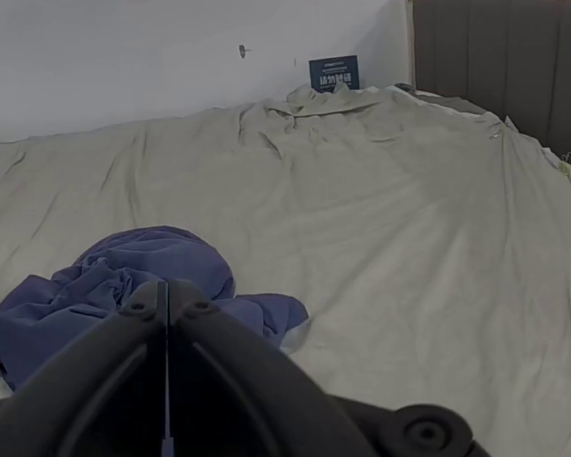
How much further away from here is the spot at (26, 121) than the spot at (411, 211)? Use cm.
49.3
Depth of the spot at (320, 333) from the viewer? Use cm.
40.1
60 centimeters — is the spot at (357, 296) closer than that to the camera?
Yes
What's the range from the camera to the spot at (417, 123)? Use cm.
83.3
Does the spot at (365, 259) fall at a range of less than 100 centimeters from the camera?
Yes
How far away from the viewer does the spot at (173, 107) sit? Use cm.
115.2
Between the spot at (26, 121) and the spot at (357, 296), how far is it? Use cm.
126.2
